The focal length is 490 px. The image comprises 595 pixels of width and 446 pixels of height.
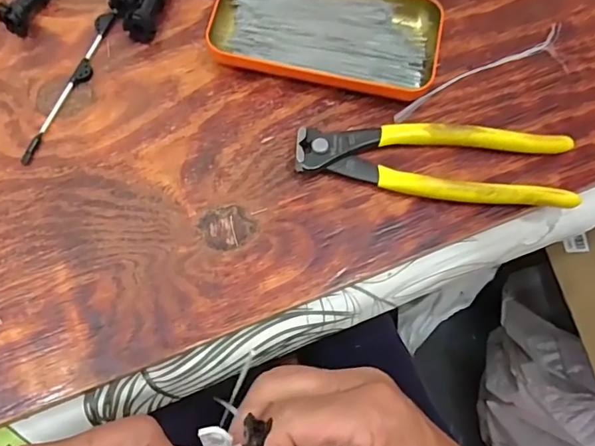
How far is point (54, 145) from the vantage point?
0.29m

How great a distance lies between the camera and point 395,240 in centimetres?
29.5

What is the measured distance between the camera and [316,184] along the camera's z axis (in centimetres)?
29.9

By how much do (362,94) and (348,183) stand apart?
6.5cm

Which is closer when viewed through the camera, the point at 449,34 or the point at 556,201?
the point at 556,201

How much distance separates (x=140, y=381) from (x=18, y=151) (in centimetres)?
16.1

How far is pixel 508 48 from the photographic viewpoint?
34.9 cm

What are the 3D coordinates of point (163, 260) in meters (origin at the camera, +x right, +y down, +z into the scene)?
(-0.078, 0.022, 0.275)

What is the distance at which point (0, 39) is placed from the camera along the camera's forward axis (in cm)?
31.7

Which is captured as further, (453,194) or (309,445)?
(453,194)

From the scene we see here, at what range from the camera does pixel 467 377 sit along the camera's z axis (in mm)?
1057

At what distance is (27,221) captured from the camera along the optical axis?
0.28 meters

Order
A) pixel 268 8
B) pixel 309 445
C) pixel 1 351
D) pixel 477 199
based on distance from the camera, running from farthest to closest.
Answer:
pixel 268 8 → pixel 477 199 → pixel 1 351 → pixel 309 445

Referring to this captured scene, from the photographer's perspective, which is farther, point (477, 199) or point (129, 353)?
point (477, 199)

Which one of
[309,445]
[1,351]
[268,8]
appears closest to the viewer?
[309,445]

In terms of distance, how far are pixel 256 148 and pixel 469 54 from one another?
0.527 ft

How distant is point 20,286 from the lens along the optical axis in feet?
0.86

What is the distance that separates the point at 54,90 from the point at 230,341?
19.8 centimetres

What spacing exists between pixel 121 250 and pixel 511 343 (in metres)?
0.81

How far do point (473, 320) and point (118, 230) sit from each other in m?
0.96

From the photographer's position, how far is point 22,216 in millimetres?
276

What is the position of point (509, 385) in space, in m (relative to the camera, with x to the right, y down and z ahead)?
(0.359, 0.280, 0.867)

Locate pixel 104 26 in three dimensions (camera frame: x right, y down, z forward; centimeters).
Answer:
(-13.2, -13.3, 32.2)
